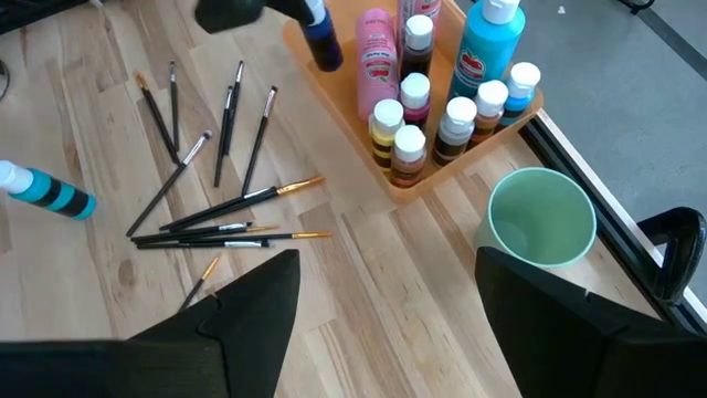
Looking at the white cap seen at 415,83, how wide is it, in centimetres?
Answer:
2.5
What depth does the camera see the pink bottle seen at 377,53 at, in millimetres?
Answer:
411
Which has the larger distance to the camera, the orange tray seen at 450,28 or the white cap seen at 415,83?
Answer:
orange tray
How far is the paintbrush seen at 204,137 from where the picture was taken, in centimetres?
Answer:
44.3
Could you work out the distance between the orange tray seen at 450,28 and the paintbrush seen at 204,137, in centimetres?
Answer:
32.9
